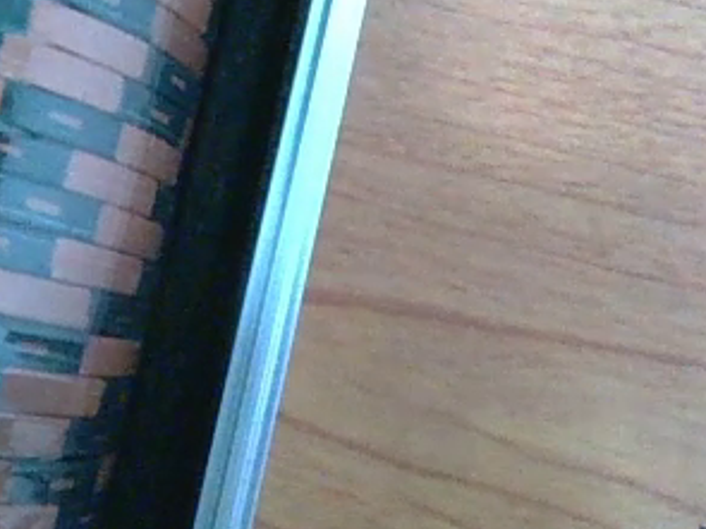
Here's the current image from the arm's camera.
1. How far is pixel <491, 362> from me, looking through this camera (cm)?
11.5 cm
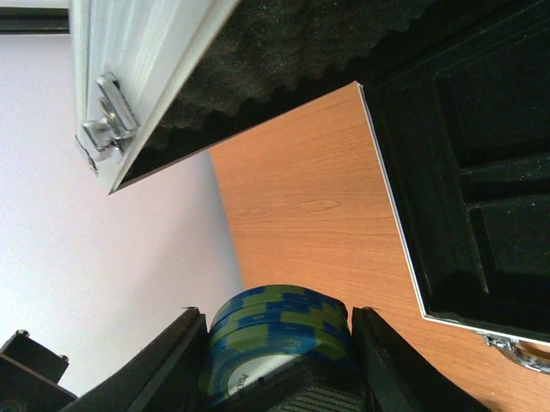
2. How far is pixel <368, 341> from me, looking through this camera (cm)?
7.3 cm
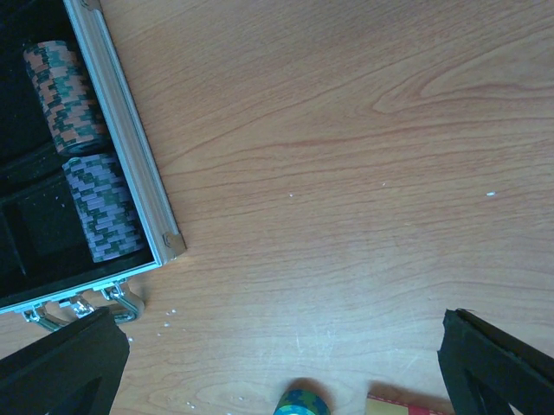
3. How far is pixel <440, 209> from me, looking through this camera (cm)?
19.5 cm
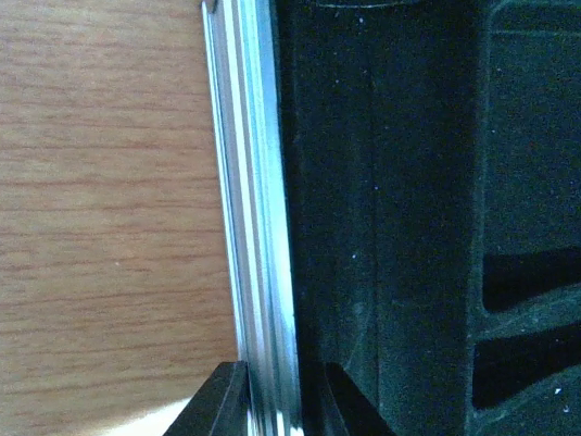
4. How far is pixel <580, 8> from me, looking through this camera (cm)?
11.0 cm
